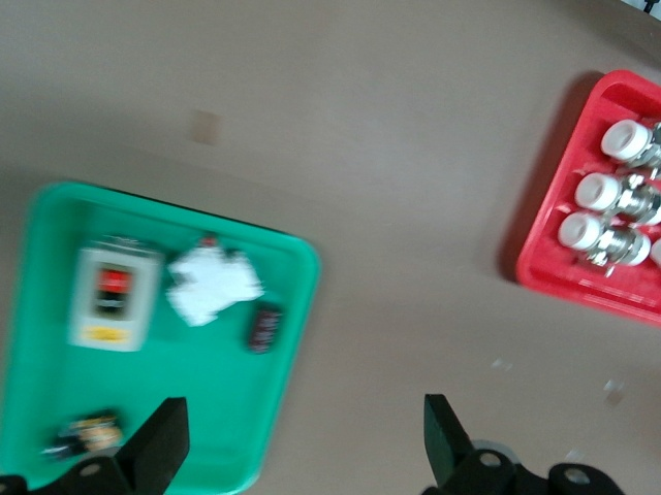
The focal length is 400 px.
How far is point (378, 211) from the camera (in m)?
0.447
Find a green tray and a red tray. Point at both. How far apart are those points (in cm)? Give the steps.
Green tray: pixel (58, 381), depth ~ 42.4 cm
Red tray: pixel (549, 268), depth ~ 51.3 cm
Offset in the image plane ~ 58.5 cm
Depth offset = 51.3 - 42.4 = 8.9 cm
Distance = sqrt(offset in the image plane**2 + depth offset**2) = sqrt(58.5**2 + 8.9**2) = 59.2 cm
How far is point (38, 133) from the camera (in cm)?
35.8
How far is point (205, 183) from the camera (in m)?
0.399
